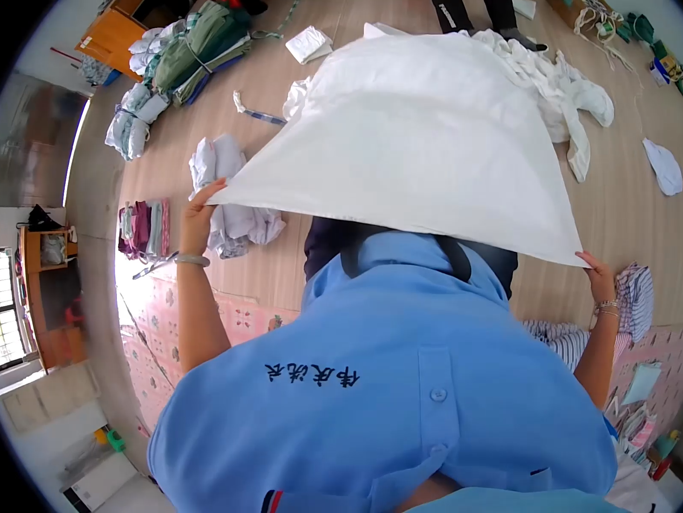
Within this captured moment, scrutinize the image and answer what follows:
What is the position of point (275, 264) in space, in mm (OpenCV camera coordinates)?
(-233, 27, 910)

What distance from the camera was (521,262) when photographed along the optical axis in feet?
2.40

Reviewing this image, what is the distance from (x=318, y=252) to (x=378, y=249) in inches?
7.01

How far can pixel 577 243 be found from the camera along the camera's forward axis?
39.1 cm

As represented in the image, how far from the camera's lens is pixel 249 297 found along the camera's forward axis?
37.07 inches

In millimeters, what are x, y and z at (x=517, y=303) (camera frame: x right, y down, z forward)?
(614, 169, 761)

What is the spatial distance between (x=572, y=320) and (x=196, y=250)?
4.019 ft

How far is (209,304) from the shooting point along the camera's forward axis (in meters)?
0.39

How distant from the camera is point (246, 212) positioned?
0.78 meters

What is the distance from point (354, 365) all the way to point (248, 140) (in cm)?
90.6

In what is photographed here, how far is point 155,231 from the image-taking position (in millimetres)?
942

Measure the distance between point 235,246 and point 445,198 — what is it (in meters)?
0.66

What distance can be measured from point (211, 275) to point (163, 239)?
316mm

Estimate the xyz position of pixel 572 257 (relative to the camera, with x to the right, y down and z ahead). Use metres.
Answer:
(0.459, 0.001, 0.372)

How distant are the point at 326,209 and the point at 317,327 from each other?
0.23m

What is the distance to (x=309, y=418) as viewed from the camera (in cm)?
14.7

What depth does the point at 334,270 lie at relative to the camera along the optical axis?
14.99 inches

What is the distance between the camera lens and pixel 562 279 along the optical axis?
70.4 centimetres
